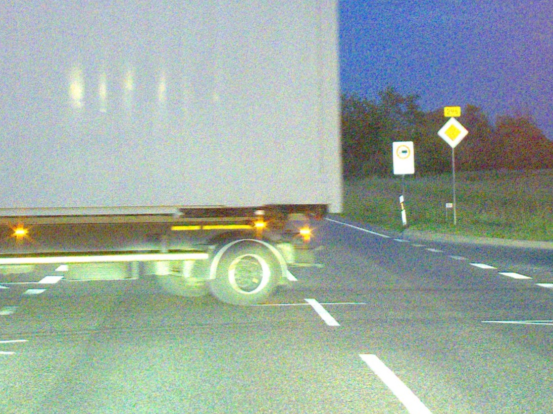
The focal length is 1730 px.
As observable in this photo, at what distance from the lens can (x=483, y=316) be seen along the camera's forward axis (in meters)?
19.3

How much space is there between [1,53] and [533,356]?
23.9 feet

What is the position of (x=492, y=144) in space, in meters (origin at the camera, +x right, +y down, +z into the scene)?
(5.70, -1.63, 45.99)

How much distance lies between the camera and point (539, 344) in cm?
1622

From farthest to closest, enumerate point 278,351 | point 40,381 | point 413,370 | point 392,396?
point 278,351 > point 413,370 > point 40,381 > point 392,396

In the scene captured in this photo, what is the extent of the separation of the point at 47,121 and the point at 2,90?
0.61 meters

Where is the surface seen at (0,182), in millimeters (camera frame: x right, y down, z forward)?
(-3081, -275, 19210)

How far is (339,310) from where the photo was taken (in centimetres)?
2006

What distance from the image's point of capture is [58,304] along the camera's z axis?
20.5 m

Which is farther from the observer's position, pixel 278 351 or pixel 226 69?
pixel 226 69

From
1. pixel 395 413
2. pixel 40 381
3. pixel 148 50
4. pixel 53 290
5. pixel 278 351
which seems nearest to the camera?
pixel 395 413

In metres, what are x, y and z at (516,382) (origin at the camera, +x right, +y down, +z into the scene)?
(1.80, 1.31, 13.10)

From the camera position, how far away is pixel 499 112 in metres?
46.0

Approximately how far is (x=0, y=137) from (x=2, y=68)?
2.55 ft

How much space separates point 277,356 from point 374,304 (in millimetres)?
6290

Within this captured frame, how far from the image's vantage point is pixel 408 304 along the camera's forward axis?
21130 millimetres

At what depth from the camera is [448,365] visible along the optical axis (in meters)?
14.1

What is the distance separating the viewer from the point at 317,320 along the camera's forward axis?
18600 millimetres

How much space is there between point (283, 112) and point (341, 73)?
0.88 metres

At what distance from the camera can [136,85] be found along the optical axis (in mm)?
19815

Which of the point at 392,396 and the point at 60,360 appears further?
the point at 60,360

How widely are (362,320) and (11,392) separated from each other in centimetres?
691

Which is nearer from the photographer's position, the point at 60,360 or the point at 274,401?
the point at 274,401
